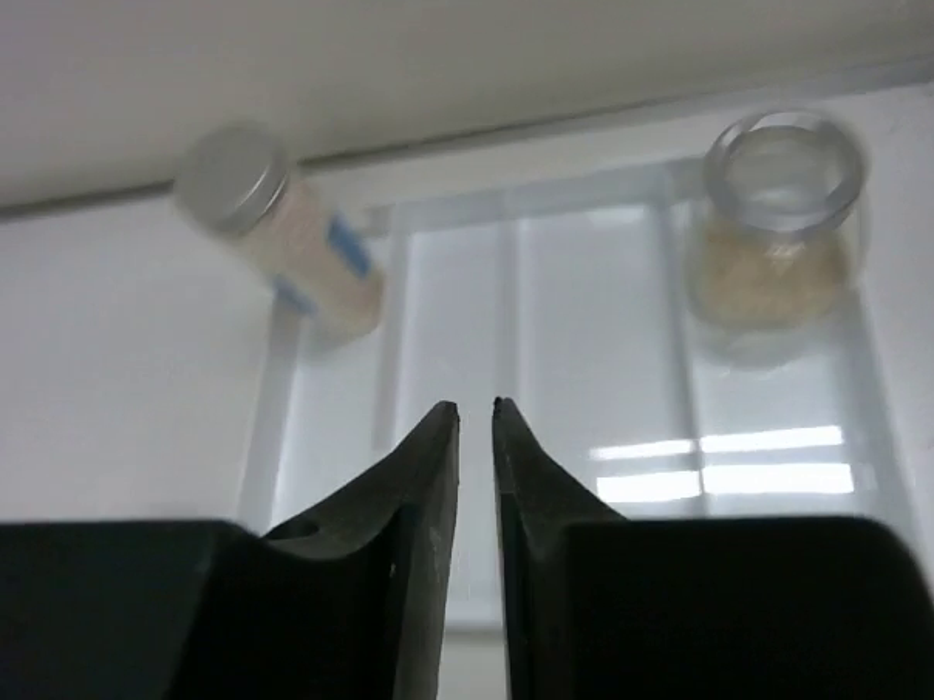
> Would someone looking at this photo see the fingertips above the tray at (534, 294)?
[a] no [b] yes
[a] no
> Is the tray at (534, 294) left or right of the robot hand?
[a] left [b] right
[b] right
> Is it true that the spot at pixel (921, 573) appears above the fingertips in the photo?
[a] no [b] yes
[a] no
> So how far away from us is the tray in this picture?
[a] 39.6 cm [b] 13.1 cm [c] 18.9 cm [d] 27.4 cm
[a] 39.6 cm
